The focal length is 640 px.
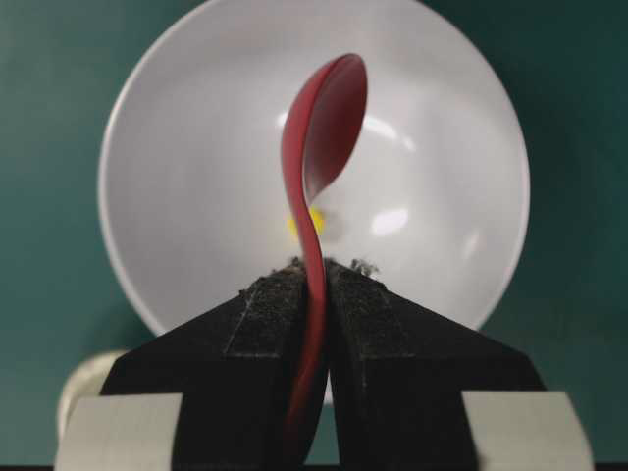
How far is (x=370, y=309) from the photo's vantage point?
0.360 ft

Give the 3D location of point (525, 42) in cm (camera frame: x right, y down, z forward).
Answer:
(9.3, -8.8, 27.6)

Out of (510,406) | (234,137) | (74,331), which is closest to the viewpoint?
(510,406)

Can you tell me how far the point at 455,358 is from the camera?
0.085m

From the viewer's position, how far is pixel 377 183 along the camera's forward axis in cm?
27.9

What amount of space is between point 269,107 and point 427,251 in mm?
91

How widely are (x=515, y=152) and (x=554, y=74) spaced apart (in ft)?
0.232

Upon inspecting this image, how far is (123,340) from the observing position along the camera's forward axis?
31.2cm

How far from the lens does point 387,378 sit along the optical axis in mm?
81

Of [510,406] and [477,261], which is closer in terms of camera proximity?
[510,406]

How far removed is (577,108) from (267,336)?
232 millimetres

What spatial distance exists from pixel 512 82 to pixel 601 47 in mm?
40

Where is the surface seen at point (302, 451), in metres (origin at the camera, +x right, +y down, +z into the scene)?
(-0.001, 0.037, 0.113)

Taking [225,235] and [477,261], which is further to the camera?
[225,235]

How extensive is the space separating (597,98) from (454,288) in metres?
0.109

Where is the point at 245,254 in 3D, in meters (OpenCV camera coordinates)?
(-0.028, 0.004, 0.281)

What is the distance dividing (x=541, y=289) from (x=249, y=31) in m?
0.172

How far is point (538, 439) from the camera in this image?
0.241 feet

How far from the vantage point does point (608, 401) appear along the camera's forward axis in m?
0.300

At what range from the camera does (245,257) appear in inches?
11.05

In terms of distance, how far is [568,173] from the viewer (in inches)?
11.18

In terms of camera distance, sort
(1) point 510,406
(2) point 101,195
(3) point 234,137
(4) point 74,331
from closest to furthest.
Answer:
(1) point 510,406 → (2) point 101,195 → (3) point 234,137 → (4) point 74,331

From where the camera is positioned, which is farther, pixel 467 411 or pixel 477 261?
pixel 477 261
